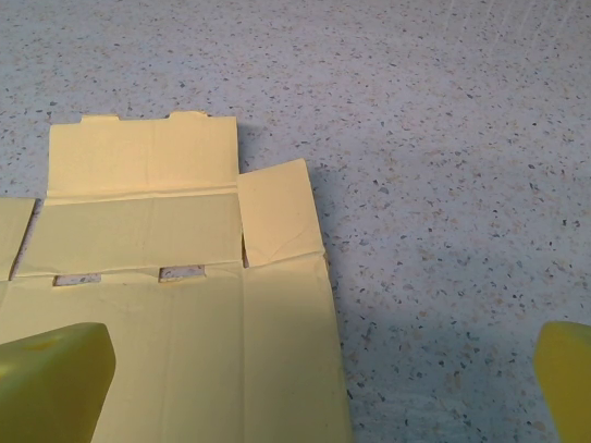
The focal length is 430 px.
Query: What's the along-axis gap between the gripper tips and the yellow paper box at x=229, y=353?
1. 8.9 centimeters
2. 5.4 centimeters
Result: 2.
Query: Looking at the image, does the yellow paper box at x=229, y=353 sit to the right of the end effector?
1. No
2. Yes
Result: 1.
